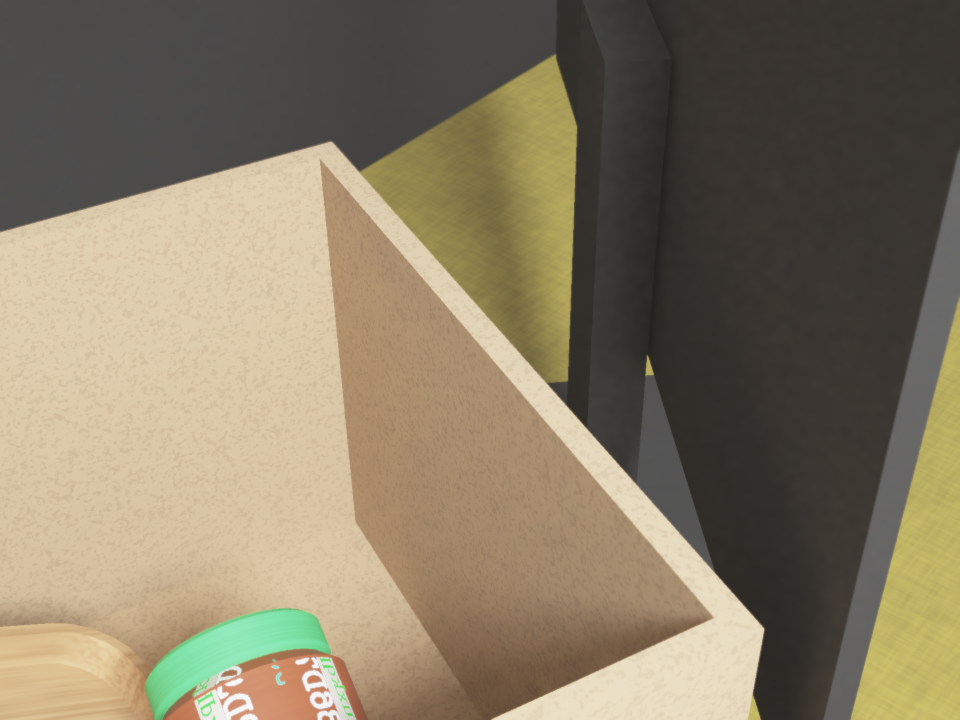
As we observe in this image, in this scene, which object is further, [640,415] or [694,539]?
[694,539]

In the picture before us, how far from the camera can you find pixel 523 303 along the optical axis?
0.866 meters

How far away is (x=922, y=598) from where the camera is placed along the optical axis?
679mm

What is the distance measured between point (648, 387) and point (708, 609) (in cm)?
40.1

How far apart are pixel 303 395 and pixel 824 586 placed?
0.324 metres

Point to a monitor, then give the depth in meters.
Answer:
(767, 292), 0.420 meters

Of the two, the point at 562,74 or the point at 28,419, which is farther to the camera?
the point at 562,74

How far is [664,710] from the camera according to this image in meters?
0.385

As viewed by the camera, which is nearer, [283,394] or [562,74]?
[283,394]

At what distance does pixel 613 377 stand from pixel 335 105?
812 mm

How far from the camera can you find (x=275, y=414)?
65.0 centimetres

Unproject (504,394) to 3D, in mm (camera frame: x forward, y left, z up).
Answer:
(478, -8, -12)

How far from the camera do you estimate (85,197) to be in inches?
45.66

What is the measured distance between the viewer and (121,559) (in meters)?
0.655

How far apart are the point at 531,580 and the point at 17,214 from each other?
742 millimetres

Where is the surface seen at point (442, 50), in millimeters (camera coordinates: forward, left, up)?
(1454, 39, 323)

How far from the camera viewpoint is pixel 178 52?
1175 millimetres

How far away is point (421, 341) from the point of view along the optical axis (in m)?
0.538
